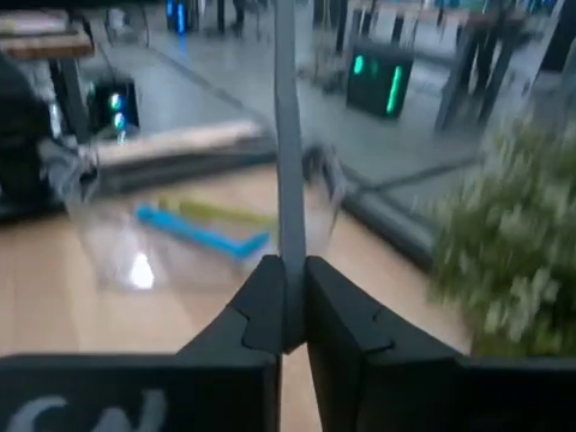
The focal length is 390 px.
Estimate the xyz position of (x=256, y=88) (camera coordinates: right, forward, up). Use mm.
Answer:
(-296, 3543, 1171)

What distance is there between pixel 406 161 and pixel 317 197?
2.246m

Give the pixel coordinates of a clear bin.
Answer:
[126,246]

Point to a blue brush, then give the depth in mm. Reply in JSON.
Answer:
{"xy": [198, 232], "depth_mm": 452}

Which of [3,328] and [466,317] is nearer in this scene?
[466,317]

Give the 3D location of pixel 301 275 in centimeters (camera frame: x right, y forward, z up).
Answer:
(0.3, 10.3, -1.6)

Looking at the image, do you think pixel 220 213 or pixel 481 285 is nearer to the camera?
pixel 481 285

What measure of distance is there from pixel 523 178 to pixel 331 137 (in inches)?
108.00

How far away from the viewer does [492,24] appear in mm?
2841

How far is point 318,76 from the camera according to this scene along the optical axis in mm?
4027

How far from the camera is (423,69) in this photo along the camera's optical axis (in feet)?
11.626

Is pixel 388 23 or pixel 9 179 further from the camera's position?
pixel 388 23

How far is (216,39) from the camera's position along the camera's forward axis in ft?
16.755

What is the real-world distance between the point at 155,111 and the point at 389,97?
6.079 ft

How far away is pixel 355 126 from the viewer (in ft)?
10.271

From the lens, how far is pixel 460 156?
2.763 meters

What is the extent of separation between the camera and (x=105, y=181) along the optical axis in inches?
20.06

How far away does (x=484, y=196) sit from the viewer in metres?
0.250

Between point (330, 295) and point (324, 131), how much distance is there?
118.46 inches
